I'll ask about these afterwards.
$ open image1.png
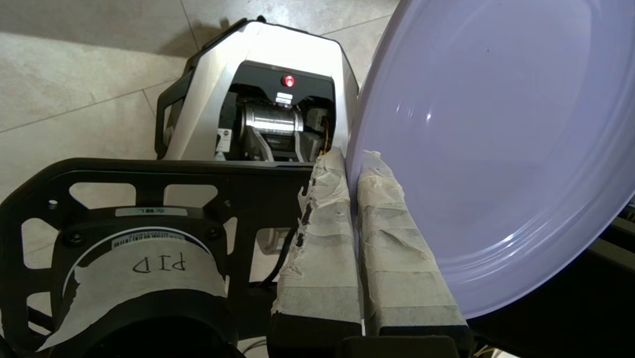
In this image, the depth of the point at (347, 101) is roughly 0.992 metres.
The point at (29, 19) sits 0.823 metres from the camera.
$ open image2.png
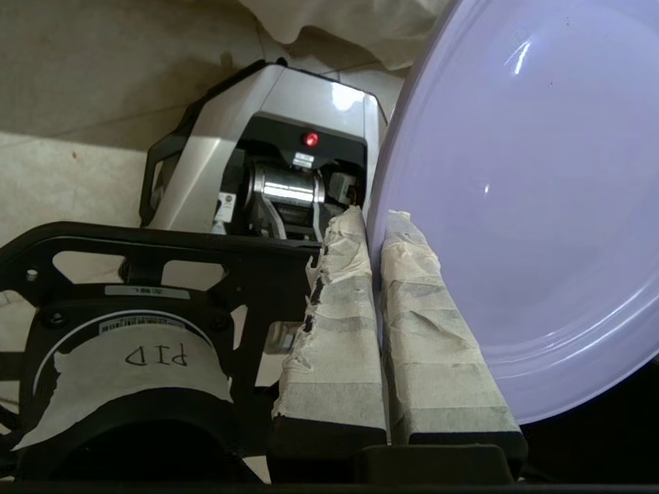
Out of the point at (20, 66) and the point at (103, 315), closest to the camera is the point at (103, 315).
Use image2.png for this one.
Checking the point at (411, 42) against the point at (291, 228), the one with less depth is the point at (411, 42).
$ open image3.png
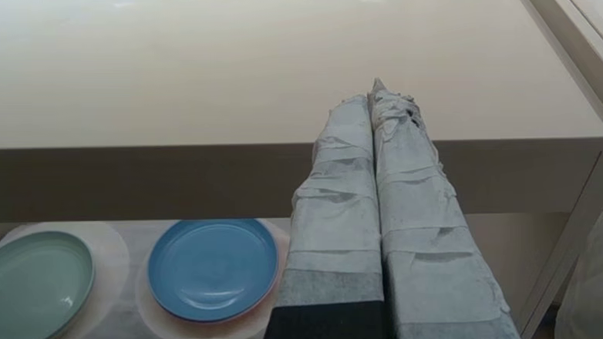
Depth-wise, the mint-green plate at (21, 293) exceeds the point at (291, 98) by 0.354 metres.
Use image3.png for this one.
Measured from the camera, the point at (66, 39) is 0.479 metres away.
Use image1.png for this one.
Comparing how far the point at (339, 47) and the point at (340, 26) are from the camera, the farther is the point at (340, 26).
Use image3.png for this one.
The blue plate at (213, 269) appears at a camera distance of 0.768 metres.
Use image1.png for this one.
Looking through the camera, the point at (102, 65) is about 0.919 metres away.
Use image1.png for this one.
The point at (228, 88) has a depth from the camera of 0.838 metres.
